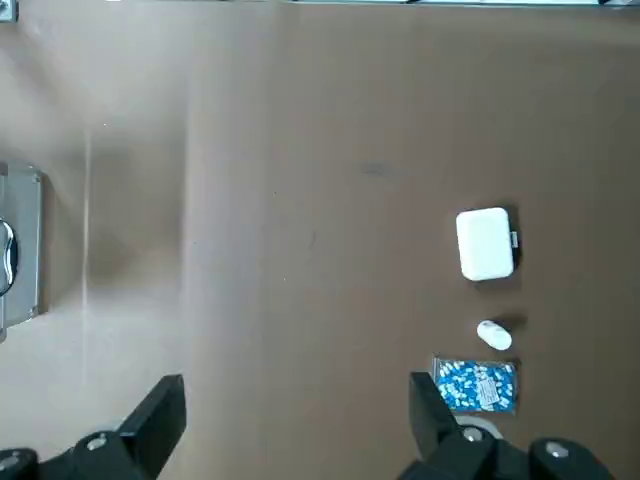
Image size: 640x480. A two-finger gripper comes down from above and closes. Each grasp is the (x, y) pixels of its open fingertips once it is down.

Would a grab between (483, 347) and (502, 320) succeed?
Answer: Yes

